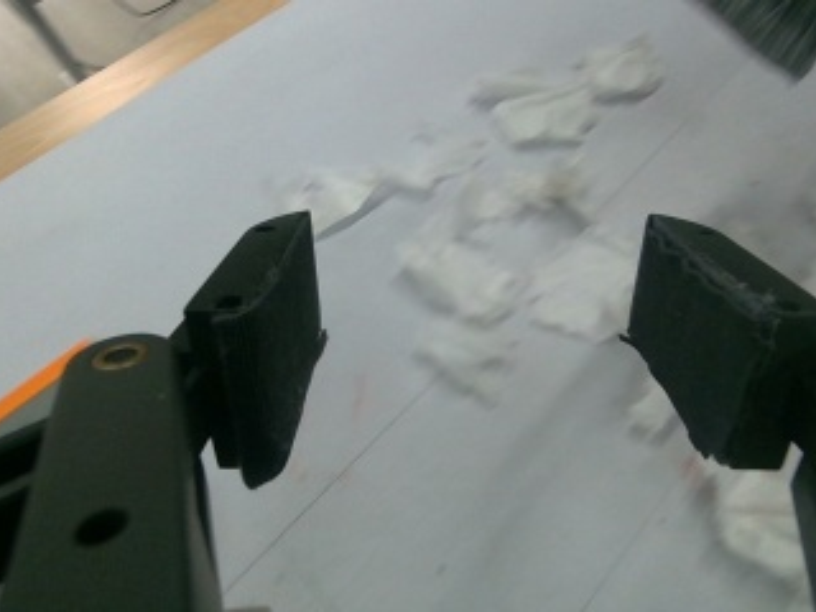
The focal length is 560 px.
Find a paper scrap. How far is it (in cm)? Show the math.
Pixel: (460, 281)
Endpoints: (441, 308), (471, 248)
Apparent size = √((471 - 441)² + (308 - 248)²) = 67 px
Actual size ≈ 3.1 cm
Depth = focal length × actual size / apparent size = 560 × 3.1 / 67 = 25.9 cm
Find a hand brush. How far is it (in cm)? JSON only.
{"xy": [786, 29], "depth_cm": 19.0}
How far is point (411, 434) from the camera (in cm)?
21.5
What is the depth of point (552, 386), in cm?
21.8
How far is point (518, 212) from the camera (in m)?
0.27
